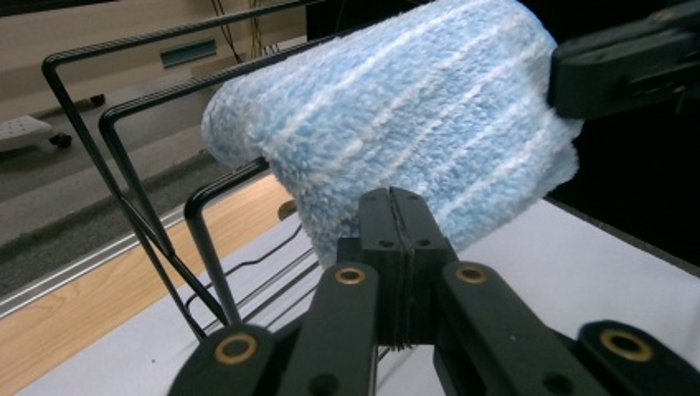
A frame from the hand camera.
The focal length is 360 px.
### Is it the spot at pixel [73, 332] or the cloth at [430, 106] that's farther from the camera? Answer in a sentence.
The more distant is the spot at pixel [73, 332].

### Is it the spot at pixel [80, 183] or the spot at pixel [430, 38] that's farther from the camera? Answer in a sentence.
The more distant is the spot at pixel [80, 183].

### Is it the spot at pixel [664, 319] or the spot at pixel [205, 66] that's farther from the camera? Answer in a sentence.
The more distant is the spot at pixel [205, 66].

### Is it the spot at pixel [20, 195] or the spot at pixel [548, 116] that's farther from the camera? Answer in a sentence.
The more distant is the spot at pixel [20, 195].

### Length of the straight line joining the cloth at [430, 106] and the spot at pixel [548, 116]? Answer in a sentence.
The distance is about 6.1 centimetres.

